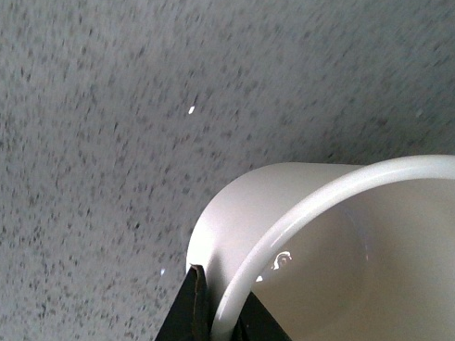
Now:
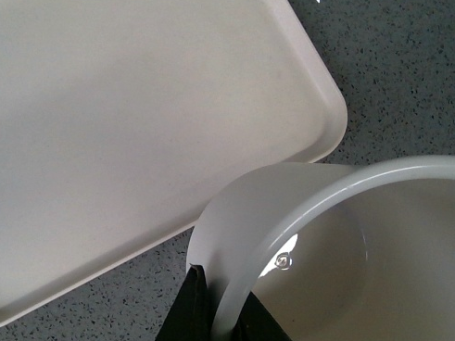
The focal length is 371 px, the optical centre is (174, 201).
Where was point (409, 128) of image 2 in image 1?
out of view
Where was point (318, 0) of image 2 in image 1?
out of view
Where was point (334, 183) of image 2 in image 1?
moved
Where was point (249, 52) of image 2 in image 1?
out of view
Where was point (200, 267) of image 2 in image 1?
on the gripper
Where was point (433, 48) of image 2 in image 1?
out of view
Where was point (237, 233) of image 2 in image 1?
moved
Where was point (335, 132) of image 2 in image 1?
out of view
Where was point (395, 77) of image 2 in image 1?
out of view
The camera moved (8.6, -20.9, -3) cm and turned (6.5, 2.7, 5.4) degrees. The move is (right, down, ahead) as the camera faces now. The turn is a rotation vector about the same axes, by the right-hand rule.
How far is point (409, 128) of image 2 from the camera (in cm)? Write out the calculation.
Same point in image 1: out of view, so can't triangulate
Estimated depth ≈ 25.9 cm
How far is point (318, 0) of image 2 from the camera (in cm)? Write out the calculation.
Same point in image 1: out of view, so can't triangulate
Estimated depth ≈ 27.2 cm
